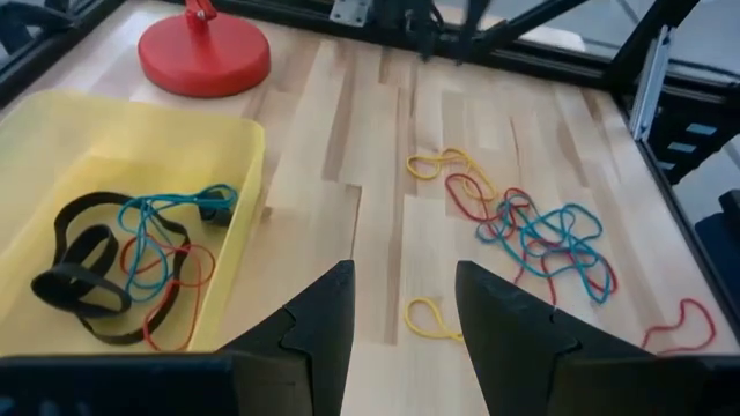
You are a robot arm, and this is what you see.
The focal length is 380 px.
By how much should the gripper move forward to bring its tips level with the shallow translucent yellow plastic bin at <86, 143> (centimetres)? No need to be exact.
Around 24 cm to go.
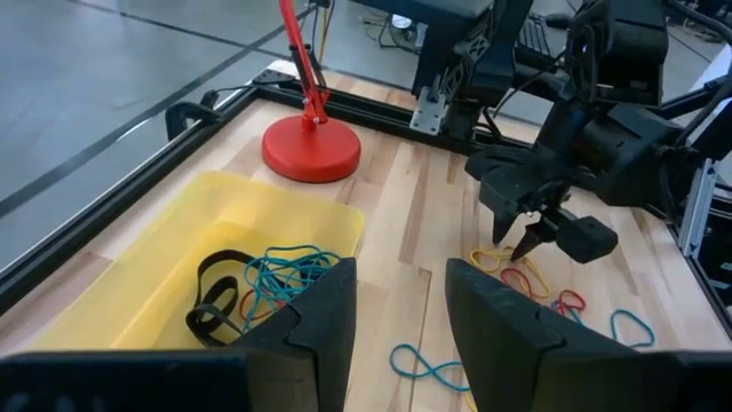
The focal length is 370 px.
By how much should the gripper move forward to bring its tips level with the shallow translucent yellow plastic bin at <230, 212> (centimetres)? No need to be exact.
Around 31 cm to go.
